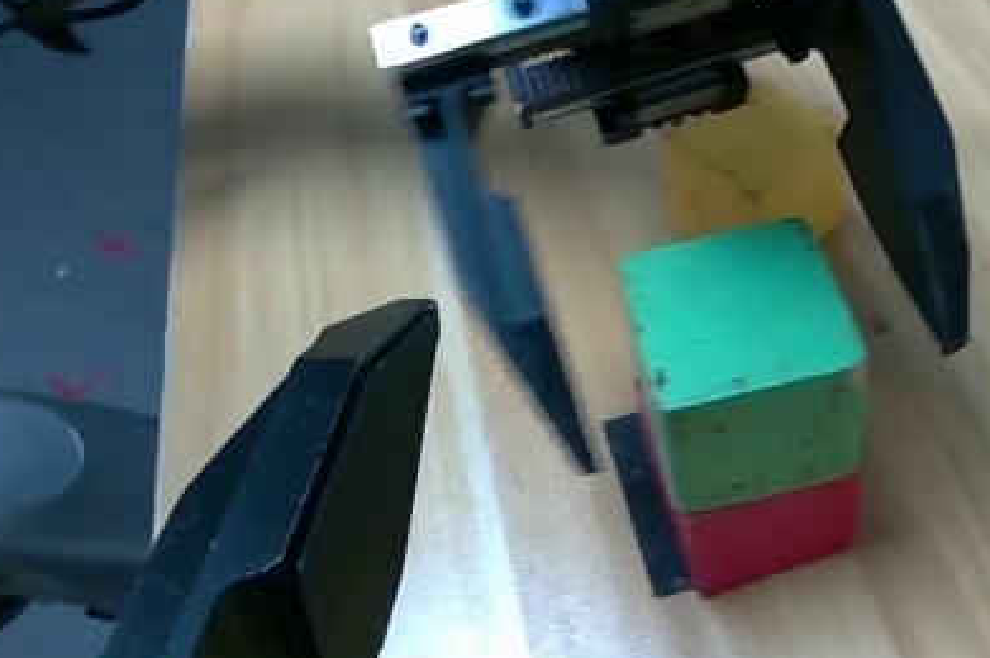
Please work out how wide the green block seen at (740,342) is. roughly 4.2 cm
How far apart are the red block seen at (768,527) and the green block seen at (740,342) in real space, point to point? roughly 5.0 cm
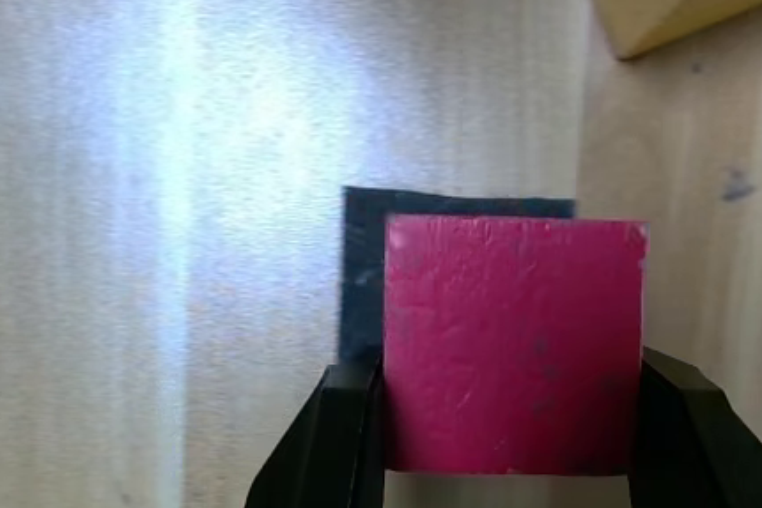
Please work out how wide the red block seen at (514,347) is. roughly 4.1 cm
